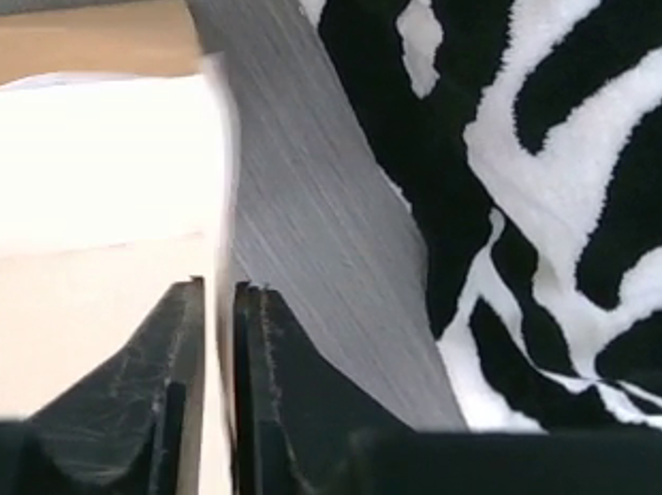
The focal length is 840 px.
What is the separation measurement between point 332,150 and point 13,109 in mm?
148

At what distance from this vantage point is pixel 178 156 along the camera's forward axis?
1.226 ft

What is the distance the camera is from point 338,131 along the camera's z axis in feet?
1.314

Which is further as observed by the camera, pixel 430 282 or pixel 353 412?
pixel 430 282

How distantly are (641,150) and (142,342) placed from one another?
8.62 inches

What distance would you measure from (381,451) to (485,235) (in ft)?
1.241

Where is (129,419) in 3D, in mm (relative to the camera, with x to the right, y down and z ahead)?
(-20, 17, 84)

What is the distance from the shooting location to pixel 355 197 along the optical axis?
0.412 metres

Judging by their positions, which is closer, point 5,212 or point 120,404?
point 120,404

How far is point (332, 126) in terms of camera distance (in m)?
0.399

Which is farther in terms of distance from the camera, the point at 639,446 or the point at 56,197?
the point at 56,197

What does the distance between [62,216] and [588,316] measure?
23.1 centimetres

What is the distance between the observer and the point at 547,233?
1.117 ft

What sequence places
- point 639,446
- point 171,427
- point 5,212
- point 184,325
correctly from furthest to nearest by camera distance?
point 5,212
point 184,325
point 171,427
point 639,446

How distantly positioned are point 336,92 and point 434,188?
0.211ft

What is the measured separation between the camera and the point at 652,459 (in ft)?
0.117

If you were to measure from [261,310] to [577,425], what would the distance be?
37.7cm

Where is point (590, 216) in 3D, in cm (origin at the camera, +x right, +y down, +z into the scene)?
(9.3, -1.2, 31.4)

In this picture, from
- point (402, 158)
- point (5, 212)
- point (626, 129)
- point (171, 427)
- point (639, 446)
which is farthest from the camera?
point (402, 158)

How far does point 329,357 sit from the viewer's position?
43.6cm

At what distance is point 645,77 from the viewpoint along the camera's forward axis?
26.8cm

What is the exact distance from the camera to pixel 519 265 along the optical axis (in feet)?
1.314

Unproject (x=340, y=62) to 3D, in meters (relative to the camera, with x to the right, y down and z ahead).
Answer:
(0.004, -0.086, 0.386)
